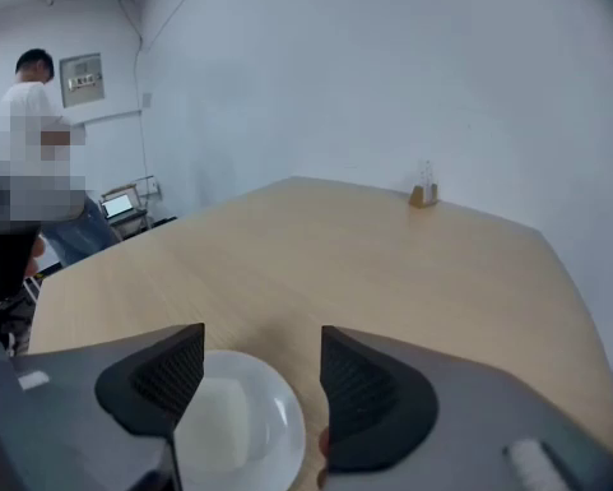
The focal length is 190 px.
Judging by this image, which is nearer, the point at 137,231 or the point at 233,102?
the point at 233,102

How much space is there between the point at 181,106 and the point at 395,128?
1410 millimetres

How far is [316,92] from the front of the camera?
2.028 ft

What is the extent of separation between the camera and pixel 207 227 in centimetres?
43.7

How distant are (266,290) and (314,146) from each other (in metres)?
0.664

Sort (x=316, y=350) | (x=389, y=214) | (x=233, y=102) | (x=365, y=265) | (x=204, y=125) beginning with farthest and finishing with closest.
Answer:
1. (x=204, y=125)
2. (x=233, y=102)
3. (x=389, y=214)
4. (x=365, y=265)
5. (x=316, y=350)

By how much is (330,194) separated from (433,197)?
0.325 m

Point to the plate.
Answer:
(241, 441)

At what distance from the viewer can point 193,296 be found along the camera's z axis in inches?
9.99

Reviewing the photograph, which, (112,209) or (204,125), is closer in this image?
(204,125)

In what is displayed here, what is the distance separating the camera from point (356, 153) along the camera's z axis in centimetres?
67.3

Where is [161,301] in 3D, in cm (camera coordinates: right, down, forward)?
(-21.7, 9.0, 23.7)

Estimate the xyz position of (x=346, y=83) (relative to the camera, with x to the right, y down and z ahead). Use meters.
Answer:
(0.161, -0.555, 0.555)

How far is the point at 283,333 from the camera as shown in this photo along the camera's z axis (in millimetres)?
222

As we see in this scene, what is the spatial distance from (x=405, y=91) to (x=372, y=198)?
0.361 metres

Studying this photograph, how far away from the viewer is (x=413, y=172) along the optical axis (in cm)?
60.3

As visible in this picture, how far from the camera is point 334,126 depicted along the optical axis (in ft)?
2.164

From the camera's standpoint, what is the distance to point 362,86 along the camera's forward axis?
538 millimetres
